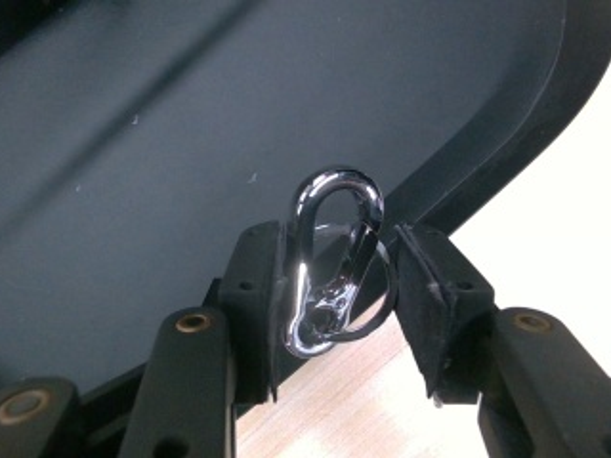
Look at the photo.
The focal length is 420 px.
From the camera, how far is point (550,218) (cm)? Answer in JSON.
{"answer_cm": 18.2}
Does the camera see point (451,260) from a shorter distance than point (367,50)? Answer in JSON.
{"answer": true}
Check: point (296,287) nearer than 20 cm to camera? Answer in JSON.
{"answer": true}
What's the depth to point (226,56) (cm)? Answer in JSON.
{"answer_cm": 15.5}
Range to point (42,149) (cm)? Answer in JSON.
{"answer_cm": 14.9}
